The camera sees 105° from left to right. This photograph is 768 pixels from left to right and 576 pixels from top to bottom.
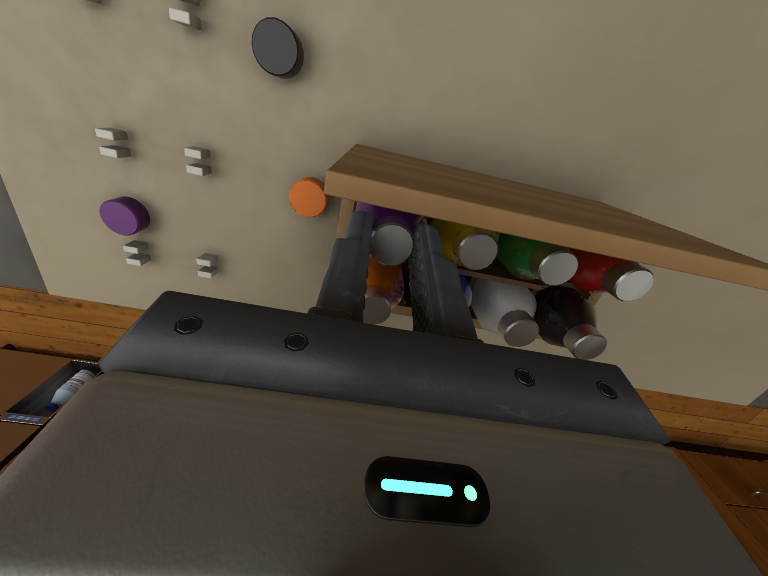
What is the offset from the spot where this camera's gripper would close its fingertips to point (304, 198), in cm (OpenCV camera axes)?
(-6.6, -4.3, 8.1)

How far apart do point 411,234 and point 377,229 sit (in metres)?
0.016

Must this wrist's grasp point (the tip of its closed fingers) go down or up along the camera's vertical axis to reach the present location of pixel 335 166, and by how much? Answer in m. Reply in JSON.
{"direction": "up", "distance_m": 0.020}

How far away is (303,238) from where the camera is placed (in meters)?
0.263

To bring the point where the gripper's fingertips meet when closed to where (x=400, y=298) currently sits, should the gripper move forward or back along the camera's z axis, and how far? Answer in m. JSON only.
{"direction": "forward", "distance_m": 0.054}

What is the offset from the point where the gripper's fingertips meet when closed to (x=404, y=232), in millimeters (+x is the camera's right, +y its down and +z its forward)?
(6, 1, -12)

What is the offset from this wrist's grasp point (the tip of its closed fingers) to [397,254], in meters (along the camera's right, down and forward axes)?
(0.003, 0.011, -0.006)

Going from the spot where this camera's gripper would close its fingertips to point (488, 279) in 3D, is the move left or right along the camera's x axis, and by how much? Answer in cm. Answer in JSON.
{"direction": "right", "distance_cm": 6.7}

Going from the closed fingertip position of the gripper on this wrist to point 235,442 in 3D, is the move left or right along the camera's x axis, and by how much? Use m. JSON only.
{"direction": "left", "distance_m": 0.026}

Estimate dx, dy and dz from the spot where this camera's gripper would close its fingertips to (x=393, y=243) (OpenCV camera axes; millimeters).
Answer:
(1, 6, -9)

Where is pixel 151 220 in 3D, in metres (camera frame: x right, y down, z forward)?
(-0.201, -0.058, 0.254)

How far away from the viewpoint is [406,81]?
0.207 meters

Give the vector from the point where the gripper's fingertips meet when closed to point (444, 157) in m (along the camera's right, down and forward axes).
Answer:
(0.044, -0.076, 0.081)

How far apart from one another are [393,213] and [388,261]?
0.024 metres

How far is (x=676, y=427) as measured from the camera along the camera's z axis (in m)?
1.761

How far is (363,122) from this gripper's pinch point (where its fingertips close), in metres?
0.120

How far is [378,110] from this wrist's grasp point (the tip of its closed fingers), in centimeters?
12.2

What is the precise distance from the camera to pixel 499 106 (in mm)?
214

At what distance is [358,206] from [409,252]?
41 mm

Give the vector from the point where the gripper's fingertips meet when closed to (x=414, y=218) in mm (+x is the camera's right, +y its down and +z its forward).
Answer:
(12, -9, 3)
